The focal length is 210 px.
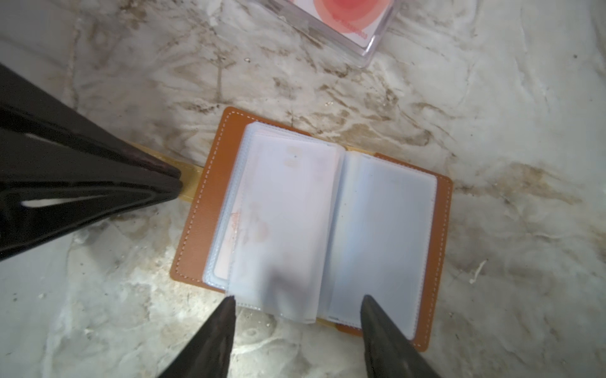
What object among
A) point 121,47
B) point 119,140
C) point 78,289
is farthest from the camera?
point 121,47

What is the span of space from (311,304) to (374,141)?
10.5cm

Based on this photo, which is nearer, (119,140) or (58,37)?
(119,140)

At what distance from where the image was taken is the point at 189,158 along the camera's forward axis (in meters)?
0.137

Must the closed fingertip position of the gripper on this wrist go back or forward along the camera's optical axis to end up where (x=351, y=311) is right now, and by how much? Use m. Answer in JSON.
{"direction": "forward", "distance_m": 0.026}

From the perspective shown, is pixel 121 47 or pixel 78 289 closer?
pixel 78 289

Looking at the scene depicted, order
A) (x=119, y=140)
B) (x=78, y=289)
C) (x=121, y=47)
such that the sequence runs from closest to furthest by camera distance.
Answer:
1. (x=119, y=140)
2. (x=78, y=289)
3. (x=121, y=47)

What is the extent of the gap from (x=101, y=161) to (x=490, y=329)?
9.08 inches

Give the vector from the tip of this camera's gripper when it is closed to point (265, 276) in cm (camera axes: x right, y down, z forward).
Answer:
(-1.7, -0.4, 2.4)

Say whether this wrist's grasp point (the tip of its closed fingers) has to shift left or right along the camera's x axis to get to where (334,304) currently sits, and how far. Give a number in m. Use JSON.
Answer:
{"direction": "right", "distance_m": 0.021}

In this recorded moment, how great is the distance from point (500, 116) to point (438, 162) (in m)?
0.060

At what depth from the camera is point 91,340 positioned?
11.9 centimetres

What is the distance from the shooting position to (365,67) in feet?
0.500

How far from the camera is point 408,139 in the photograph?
14.8cm

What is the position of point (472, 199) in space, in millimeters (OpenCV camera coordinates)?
(120, 8, 145)

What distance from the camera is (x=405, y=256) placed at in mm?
129

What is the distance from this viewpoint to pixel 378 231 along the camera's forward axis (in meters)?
0.129

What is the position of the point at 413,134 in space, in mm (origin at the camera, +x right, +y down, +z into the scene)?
(81, -35, 149)

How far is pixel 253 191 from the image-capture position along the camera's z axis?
128 millimetres

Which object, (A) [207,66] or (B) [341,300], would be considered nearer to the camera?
(B) [341,300]

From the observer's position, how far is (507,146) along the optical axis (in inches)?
5.99

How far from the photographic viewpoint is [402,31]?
15.9 centimetres

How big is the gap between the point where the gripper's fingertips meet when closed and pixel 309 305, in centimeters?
2.8

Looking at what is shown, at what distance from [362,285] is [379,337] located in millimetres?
51

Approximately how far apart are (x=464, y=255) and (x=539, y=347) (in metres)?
0.069

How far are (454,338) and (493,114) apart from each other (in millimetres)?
147

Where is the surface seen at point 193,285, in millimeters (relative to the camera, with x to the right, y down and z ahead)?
(-60, 53, 122)
